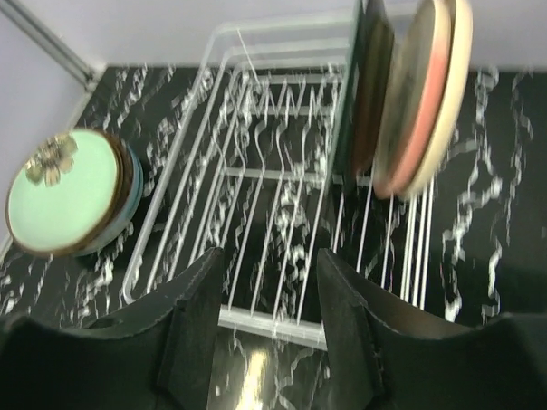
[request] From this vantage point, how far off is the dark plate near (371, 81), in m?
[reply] approx. 0.303 m
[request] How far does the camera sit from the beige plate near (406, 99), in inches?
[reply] approx. 13.5 in
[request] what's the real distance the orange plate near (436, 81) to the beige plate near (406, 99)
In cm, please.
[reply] approx. 5.6 cm
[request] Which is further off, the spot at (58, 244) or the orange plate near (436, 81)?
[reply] the spot at (58, 244)
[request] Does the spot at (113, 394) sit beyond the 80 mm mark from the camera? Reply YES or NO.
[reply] NO
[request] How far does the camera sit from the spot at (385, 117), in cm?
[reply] approx. 38.1 cm
